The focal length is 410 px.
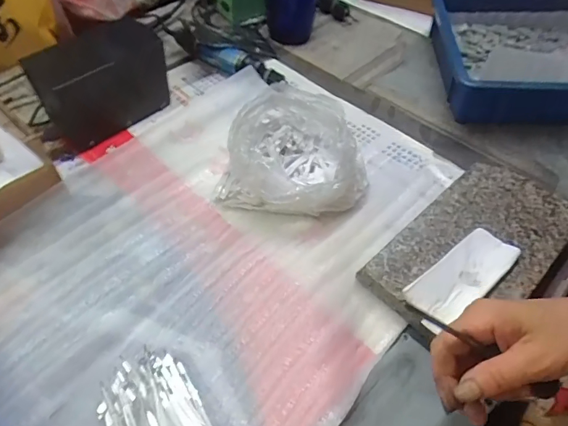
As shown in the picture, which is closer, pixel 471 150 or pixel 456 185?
pixel 456 185

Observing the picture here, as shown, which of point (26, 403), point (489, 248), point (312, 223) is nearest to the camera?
point (26, 403)

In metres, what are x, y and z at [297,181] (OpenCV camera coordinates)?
(0.017, -0.038, 0.495)

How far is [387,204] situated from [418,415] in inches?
9.31

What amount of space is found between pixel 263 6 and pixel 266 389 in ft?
2.31

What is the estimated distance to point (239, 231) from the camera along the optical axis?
0.48 metres

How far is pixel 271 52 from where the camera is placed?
736mm

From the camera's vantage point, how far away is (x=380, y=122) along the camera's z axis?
605 mm

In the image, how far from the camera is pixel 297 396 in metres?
0.34

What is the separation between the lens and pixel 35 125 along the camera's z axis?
604mm

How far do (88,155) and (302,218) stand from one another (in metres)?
0.31

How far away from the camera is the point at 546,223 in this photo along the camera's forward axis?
1.486 ft

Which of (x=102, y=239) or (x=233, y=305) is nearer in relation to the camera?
(x=233, y=305)

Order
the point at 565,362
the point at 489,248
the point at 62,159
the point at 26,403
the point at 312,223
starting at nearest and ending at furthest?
the point at 565,362, the point at 26,403, the point at 489,248, the point at 312,223, the point at 62,159

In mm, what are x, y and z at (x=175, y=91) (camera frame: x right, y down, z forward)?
(-172, -192, 655)

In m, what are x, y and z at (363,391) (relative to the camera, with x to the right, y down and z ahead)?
(0.071, 0.157, 0.365)

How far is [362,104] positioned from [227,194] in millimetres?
273

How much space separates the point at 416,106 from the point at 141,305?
507 millimetres

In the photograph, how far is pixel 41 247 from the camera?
46.9 cm

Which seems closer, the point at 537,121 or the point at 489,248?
the point at 489,248

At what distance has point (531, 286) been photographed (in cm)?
40.8

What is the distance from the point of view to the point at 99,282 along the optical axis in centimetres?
42.6
